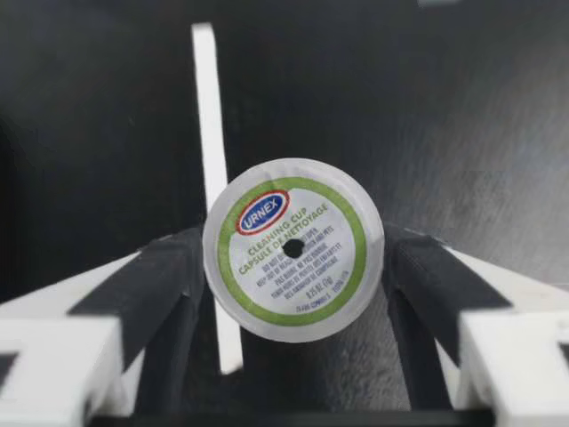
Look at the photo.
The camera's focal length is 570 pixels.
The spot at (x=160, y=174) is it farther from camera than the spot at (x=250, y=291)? Yes.
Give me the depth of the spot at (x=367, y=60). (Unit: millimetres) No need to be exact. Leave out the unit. 251
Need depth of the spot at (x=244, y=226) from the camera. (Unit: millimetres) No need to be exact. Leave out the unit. 124
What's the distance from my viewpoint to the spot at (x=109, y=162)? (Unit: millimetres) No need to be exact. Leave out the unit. 247
